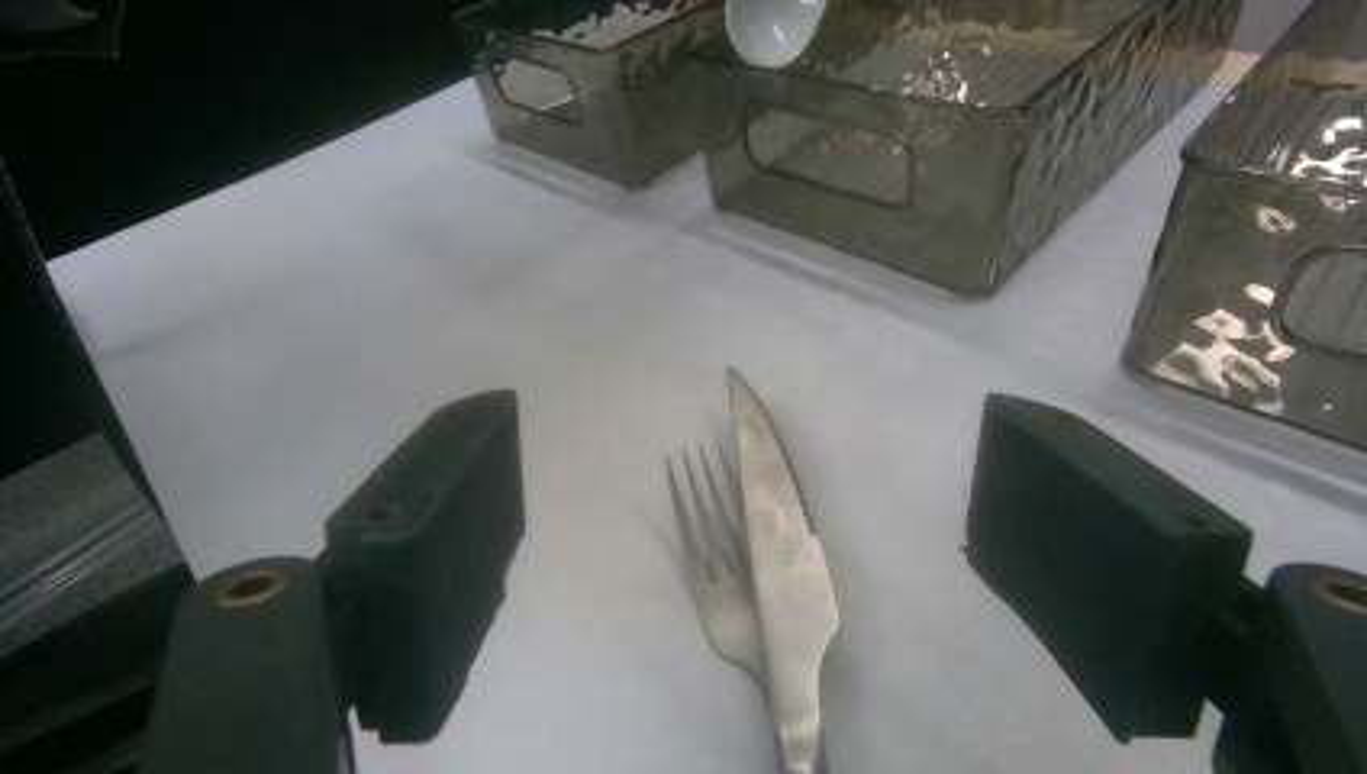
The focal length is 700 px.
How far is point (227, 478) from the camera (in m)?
0.271
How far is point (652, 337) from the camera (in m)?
0.292
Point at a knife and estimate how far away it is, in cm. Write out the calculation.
Position in the image: (794, 595)
Edge pixels: (752, 573), (822, 564)
Size in the image = √((822 − 752)² + (573 − 564)²) = 71 px
Physical size ≈ 1.9 cm
Distance from the camera = focal length × physical size / size in the image = 700 × 1.9 / 71 = 18.7 cm
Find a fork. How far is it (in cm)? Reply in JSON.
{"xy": [714, 543], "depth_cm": 21.5}
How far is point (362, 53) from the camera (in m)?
0.810
